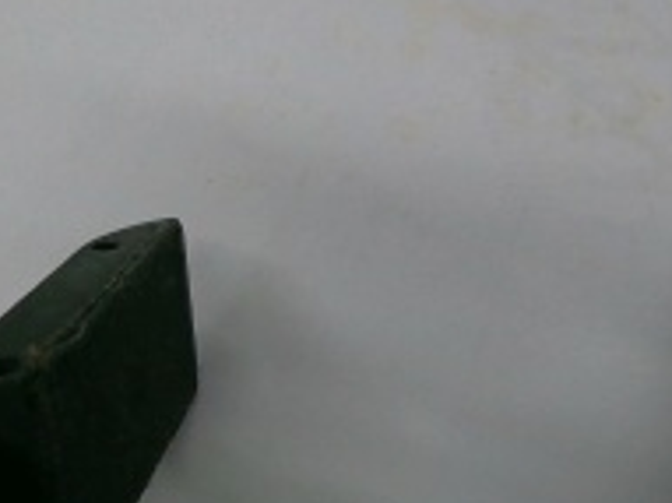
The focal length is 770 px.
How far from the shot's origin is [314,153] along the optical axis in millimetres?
134

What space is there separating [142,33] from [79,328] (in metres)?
0.09

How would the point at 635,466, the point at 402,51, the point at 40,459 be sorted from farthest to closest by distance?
the point at 402,51 → the point at 635,466 → the point at 40,459

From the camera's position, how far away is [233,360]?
11.3 cm

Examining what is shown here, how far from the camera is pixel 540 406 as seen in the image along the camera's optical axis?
0.370 ft

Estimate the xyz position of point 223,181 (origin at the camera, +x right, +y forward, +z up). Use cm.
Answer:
(-1.8, 12.7, 1.1)

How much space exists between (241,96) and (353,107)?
0.02 metres

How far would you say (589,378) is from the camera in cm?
11.4

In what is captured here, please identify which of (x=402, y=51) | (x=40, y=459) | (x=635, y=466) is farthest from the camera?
(x=402, y=51)

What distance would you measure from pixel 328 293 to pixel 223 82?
0.05 meters

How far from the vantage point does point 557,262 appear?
122 mm

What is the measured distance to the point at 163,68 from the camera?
144 mm

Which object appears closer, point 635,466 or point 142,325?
point 142,325

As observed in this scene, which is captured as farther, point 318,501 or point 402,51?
point 402,51

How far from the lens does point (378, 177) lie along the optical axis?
13.1cm

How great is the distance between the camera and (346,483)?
0.11 metres

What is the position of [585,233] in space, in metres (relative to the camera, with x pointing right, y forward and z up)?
(0.042, 0.123, 0.003)

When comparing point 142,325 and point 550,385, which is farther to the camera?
point 550,385

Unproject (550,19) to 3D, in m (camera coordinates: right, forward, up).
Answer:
(0.041, 0.141, 0.044)

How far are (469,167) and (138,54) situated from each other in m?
0.07

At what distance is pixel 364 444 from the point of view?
4.48 inches

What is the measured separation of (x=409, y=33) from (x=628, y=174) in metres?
0.05

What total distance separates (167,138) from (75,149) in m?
0.01
